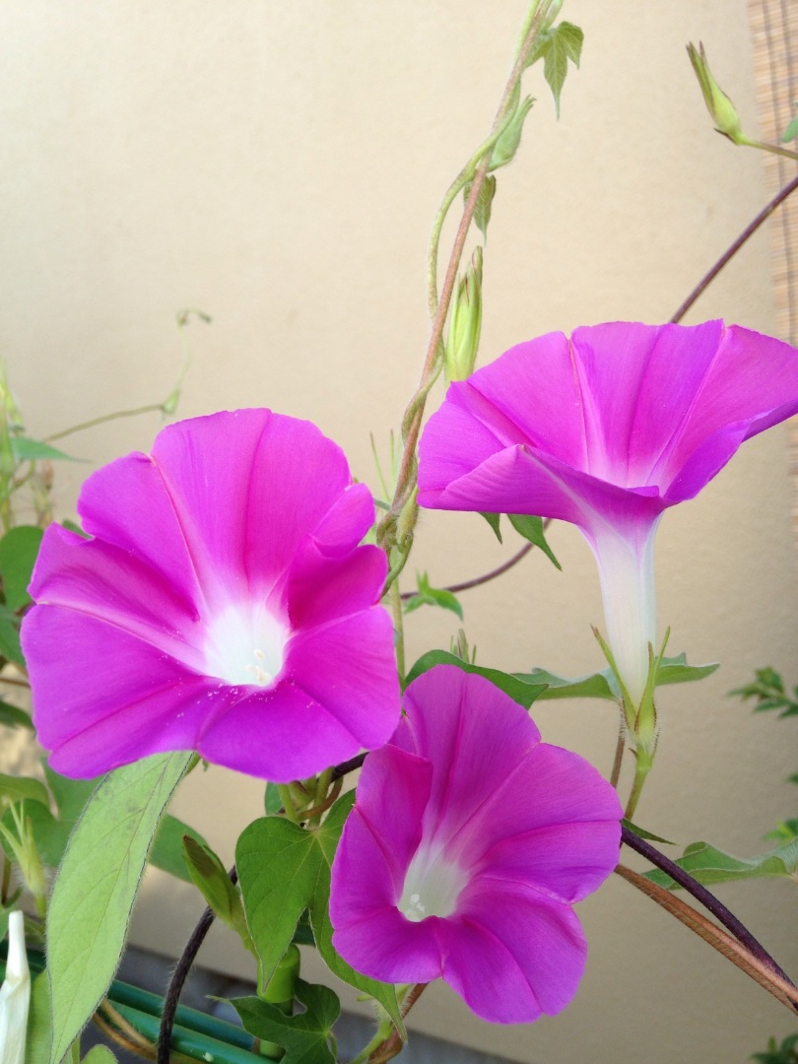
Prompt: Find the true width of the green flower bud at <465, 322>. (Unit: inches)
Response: Just about 0.3 inches.

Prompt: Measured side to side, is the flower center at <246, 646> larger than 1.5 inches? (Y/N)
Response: N.

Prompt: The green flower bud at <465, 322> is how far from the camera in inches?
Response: It's 13.7 inches away.

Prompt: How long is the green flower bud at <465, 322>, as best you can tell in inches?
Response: I'd put the green flower bud at <465, 322> at 1.4 inches.

